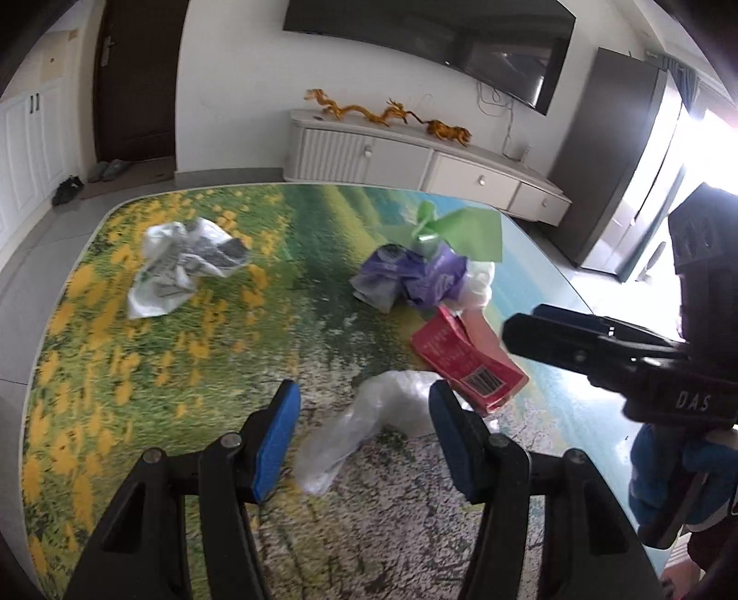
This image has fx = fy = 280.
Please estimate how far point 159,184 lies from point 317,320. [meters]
1.656
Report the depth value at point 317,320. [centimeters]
18.6
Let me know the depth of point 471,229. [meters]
0.176
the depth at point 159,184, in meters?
1.166
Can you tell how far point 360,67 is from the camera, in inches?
37.3
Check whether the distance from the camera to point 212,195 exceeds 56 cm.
Nope.
